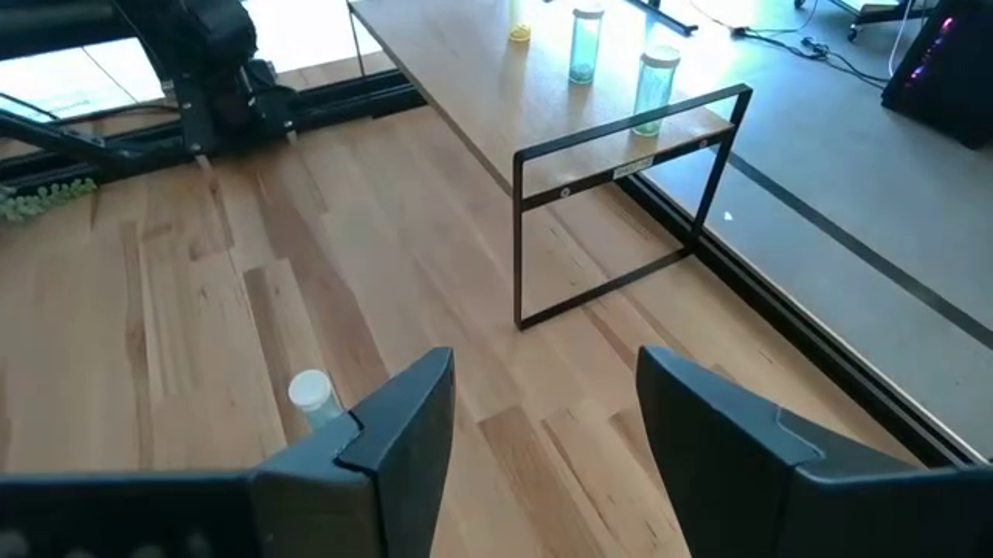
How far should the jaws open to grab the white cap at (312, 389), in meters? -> About 0.026 m, judging by the image.
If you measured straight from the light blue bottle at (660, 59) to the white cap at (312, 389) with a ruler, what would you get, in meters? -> Close to 0.327 m.
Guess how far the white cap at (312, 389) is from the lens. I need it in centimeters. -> Estimated at 33.5 cm.
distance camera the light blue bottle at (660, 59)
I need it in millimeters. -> Its depth is about 345 mm.
